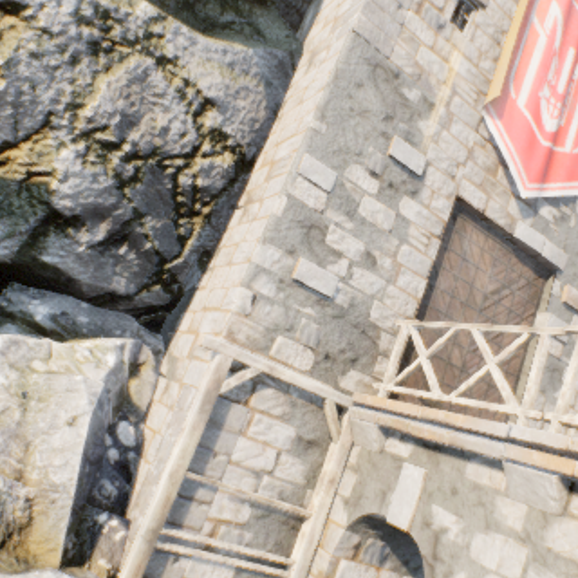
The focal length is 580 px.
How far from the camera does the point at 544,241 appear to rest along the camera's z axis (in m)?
10.8

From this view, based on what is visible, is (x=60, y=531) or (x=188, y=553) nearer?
(x=60, y=531)

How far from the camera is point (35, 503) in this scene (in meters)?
7.02

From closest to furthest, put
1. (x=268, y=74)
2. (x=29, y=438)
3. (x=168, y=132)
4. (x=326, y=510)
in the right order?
(x=29, y=438) < (x=326, y=510) < (x=168, y=132) < (x=268, y=74)

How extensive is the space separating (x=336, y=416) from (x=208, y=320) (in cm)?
235

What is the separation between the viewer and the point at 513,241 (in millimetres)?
10745

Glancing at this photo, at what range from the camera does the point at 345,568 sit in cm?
806

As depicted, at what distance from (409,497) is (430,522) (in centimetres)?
44

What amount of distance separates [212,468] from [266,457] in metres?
0.79

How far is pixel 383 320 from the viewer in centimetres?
918

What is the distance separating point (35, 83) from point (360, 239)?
490 centimetres

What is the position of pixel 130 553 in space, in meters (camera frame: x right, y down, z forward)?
(-1.85, 3.17, 7.24)

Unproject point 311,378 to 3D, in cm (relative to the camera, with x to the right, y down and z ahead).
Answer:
(37, 131, 855)

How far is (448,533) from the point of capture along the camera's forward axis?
6.43 metres

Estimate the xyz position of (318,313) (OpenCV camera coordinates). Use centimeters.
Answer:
(49, 36, 864)

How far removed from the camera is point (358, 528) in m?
7.99

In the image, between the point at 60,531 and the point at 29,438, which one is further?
the point at 29,438

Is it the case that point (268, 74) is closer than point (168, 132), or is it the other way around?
point (168, 132)

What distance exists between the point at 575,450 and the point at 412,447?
2.58 metres

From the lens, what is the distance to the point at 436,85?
9.85 m

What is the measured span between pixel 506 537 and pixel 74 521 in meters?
4.93

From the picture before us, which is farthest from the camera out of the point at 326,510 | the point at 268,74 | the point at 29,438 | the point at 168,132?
the point at 268,74

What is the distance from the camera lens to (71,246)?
27.0 ft
